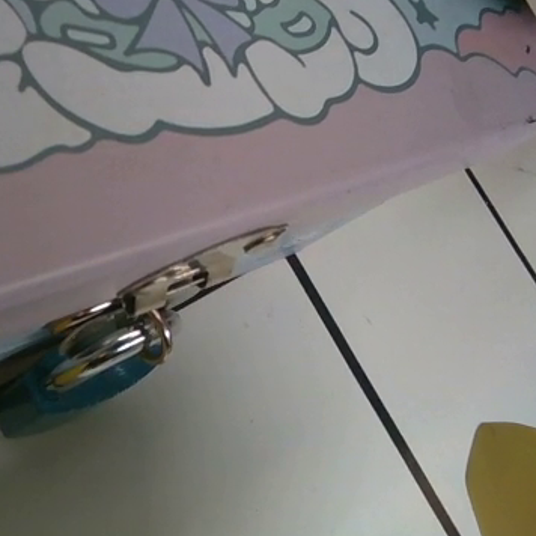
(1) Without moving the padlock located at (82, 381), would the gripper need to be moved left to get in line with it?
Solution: yes
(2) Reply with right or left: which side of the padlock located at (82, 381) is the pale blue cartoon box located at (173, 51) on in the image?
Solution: right
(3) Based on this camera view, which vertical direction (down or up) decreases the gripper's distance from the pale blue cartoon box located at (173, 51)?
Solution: up
